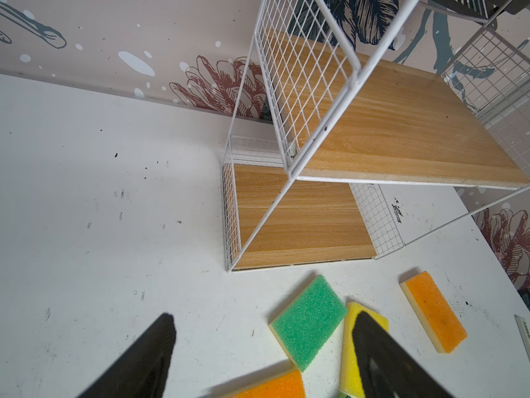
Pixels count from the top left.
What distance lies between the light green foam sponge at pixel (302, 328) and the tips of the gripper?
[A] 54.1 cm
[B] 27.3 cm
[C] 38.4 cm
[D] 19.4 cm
B
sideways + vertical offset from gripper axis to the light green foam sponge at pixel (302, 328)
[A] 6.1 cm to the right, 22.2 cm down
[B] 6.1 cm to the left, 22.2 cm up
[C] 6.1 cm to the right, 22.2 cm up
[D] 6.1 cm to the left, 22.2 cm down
A
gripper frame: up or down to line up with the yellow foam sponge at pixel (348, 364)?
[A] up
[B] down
B
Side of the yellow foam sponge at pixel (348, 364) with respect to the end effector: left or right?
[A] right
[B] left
A
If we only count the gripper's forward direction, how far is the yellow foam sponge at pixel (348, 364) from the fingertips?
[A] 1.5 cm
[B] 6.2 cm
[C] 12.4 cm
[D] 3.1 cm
C
